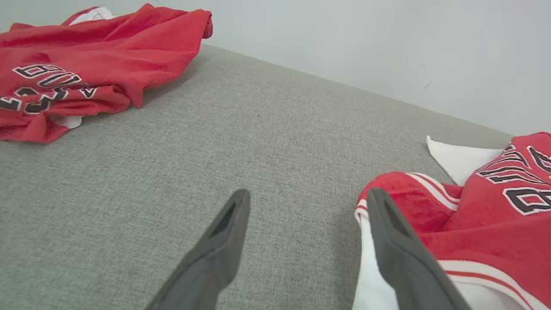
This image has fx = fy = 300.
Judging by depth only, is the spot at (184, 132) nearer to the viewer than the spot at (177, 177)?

No

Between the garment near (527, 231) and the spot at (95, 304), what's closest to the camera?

spot at (95, 304)

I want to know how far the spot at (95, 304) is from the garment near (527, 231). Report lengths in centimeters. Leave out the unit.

24.8

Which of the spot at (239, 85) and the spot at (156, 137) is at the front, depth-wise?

spot at (156, 137)

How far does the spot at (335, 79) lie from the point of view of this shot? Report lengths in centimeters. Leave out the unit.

59.6

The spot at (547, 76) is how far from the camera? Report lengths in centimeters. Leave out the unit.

53.4

